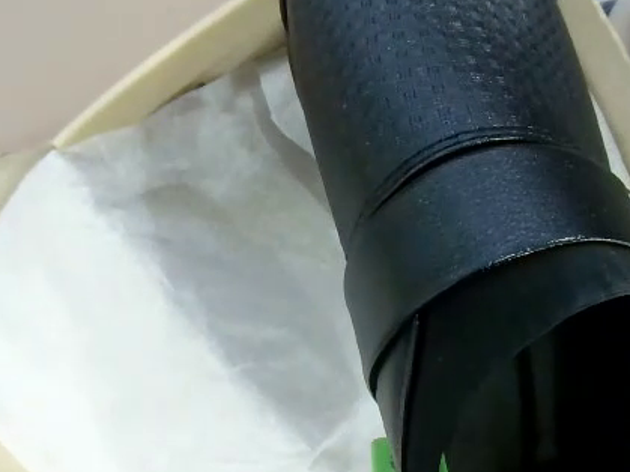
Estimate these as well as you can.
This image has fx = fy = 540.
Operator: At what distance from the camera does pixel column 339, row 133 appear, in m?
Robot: 0.117 m
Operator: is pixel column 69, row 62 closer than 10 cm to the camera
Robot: No
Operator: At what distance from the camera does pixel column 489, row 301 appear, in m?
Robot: 0.087 m
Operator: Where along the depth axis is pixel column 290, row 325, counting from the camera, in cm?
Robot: 22.5 cm
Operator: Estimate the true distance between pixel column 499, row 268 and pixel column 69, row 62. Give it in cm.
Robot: 29.1 cm
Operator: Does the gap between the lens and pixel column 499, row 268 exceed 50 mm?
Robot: Yes
